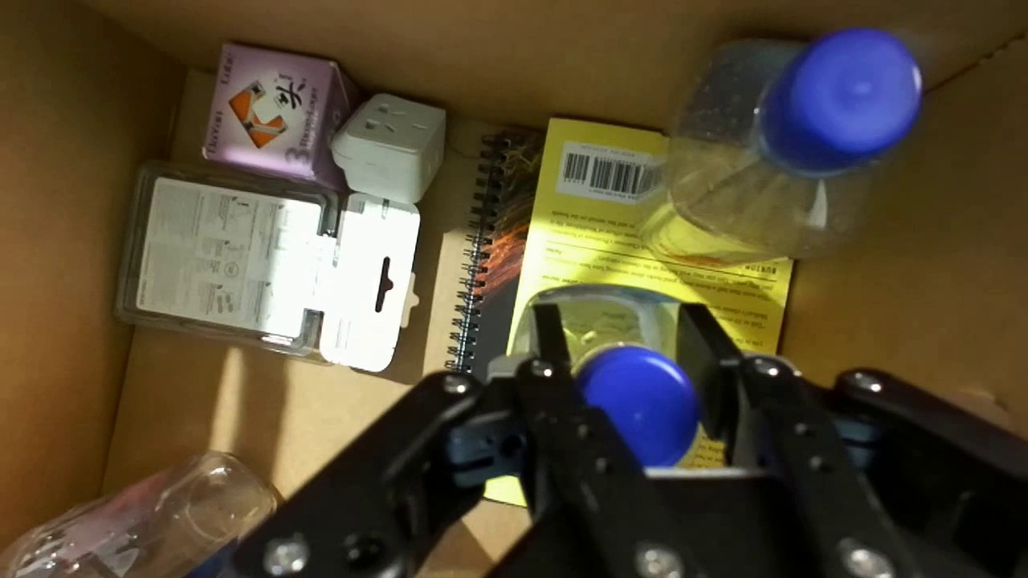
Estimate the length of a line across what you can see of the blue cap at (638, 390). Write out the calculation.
Physical size ~ 3.0 cm
Edges: (604, 351), (689, 448)
Apparent size = sqrt((689 - 604)**2 + (448 - 351)**2) = 129 px
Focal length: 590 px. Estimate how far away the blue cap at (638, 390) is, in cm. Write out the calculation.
Distance = focal length * physical size / apparent size = 590 * 3.0 / 129 = 13.7 cm
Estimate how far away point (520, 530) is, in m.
0.348
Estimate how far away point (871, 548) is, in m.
0.072
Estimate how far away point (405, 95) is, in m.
0.338
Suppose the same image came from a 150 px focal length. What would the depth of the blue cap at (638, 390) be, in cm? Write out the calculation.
Distance = focal length * physical size / apparent size = 150 * 3.0 / 129 = 3.5 cm
